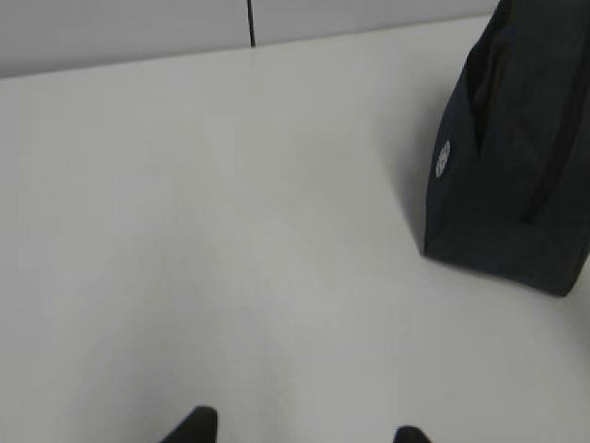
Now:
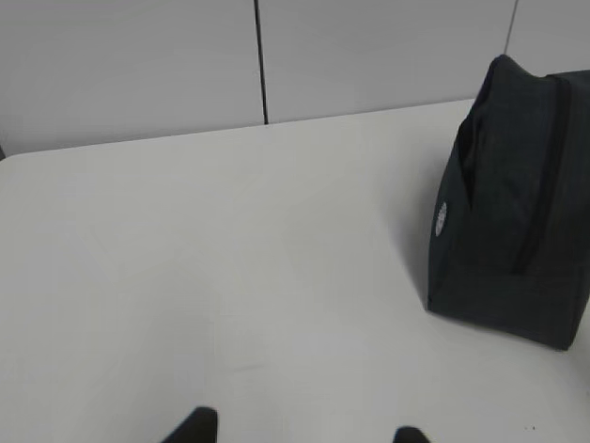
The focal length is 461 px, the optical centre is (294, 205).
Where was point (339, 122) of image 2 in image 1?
[334, 44]
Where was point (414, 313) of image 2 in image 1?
[410, 259]
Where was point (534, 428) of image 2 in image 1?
[527, 376]
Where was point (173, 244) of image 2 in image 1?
[154, 183]
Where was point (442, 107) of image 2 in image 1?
[447, 27]
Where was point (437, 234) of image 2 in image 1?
[437, 175]
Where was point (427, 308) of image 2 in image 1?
[423, 253]
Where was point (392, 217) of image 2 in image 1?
[388, 154]
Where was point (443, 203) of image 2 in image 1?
[447, 141]
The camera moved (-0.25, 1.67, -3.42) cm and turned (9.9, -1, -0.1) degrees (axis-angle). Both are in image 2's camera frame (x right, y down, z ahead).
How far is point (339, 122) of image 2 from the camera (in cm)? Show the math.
Same point in image 1: (334, 44)
Lens distortion: small
Corrected for the turn = (334, 44) rotated by (-9.9, 1, 0.1) degrees = (340, 129)
Disparity in y = 129 − 122 = 7 px, too small to triangulate
Depth by eye ≈ 69.1 cm
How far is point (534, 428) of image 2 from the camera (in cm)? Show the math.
Same point in image 1: (527, 376)
Lens distortion: small
Corrected for the turn = (527, 376) rotated by (-9.9, 1, 0.1) degrees = (557, 477)
Disparity in y = 477 − 428 = 49 px
Pixels from centre = 477 − 205 = 272 px
Depth = (focal length × move down − pixels from centre × move ahead) / disparity = (461 × 1.67 − 272 × (-3.42)) / 49 = (769.87 − (-930.24)) / 49 = 1700.11 / 49 = 34.7 cm
